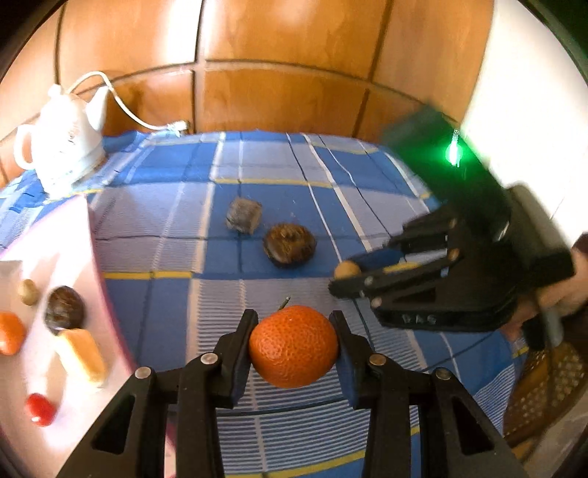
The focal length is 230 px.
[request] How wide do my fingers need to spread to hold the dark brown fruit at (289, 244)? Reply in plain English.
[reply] 1.8 in
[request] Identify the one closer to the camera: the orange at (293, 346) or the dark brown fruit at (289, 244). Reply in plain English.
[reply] The orange is nearer the lens.
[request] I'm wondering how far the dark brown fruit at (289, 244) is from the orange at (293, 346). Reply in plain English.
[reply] About 4.7 in, straight-line.
